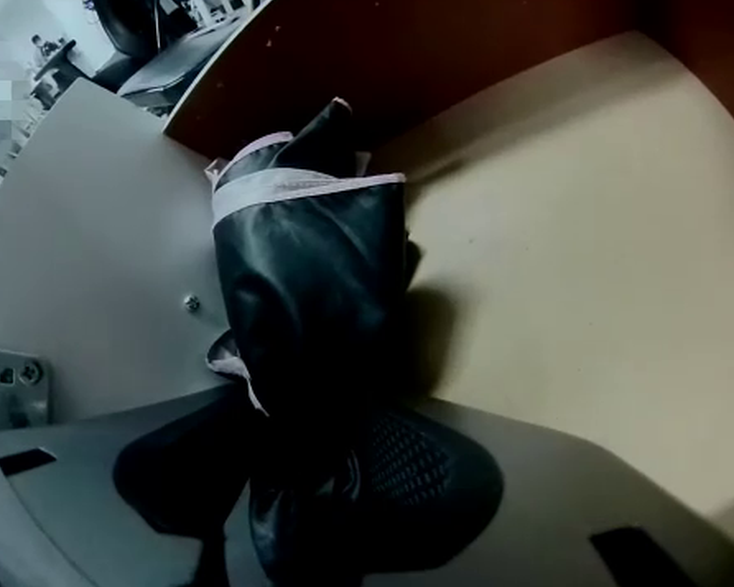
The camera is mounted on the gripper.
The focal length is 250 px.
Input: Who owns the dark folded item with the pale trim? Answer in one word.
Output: Unknown
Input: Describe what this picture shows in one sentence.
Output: A gripper with dark fingers is at a dark, folded fabric item with pale edging, inside what looks like an open cabinet or drawer, with a black chair in the background at the top left.
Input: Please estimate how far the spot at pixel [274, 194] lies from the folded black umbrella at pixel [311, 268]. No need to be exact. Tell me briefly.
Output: Looks like 30 millimeters.
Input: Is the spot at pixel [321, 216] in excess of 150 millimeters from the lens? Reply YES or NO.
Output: NO.
